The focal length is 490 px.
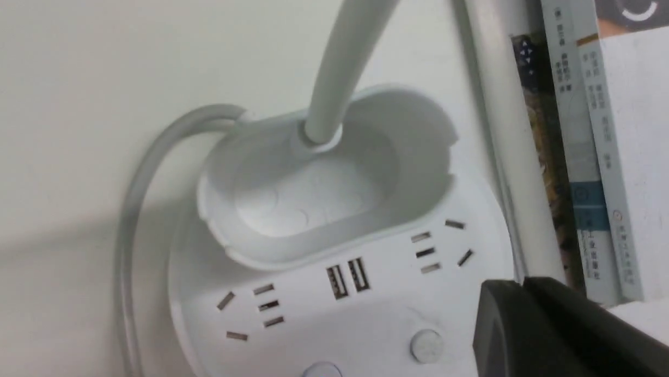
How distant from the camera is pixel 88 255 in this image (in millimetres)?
198

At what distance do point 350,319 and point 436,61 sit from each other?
116 millimetres

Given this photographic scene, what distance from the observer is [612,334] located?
0.277ft

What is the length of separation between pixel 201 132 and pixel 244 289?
0.220 ft

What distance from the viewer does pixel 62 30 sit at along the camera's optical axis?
19.5cm

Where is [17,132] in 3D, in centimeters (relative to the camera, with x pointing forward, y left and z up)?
(19.4, 12.4, 2.2)

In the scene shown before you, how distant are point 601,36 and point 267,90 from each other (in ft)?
0.43

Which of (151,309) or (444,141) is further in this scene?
(151,309)

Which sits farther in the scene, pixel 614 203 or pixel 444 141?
pixel 614 203

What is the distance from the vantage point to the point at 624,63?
18.7 centimetres

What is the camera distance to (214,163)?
0.424ft

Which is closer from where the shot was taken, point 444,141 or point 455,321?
point 444,141

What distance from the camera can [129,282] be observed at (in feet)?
0.66

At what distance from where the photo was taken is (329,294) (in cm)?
18.6

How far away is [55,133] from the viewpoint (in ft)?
0.64

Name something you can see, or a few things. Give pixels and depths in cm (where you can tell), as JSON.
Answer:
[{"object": "gooseneck", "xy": [346, 60]}, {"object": "cup-shaped holder", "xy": [319, 181], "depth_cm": 18.6}, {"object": "plain button", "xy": [426, 344], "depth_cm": 19.1}]

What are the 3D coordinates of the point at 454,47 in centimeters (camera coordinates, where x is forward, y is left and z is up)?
(21.6, -5.2, 6.2)

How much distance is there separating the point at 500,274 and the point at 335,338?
7.0cm
